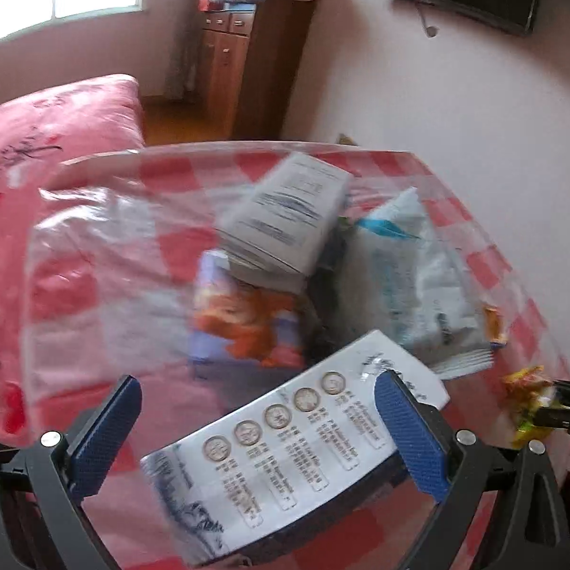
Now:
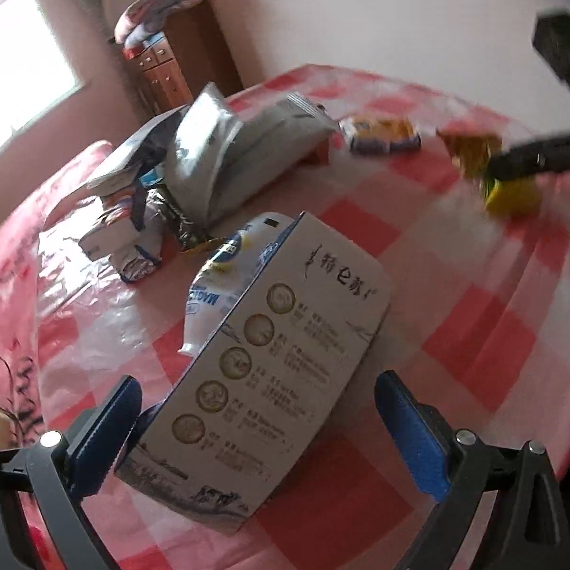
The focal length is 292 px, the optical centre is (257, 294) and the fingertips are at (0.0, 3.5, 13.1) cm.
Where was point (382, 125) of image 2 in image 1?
[487, 314]
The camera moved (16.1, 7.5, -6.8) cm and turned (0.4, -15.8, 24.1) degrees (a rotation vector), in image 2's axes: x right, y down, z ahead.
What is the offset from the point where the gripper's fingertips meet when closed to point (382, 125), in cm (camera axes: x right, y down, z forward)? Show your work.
In image 1: (487, 314)
Lens distortion: too large to triangulate
Estimated depth ≈ 23.4 cm
Right of the camera ≈ 12.4 cm
Down from the camera ≈ -16.7 cm
From the fingertips = (right, down, depth) - fingertips = (12.4, -16.7, 23.4) - (0.0, 3.5, 13.1) = (12.4, -20.2, 10.3) cm
Would the fingertips close on that exact spot? no
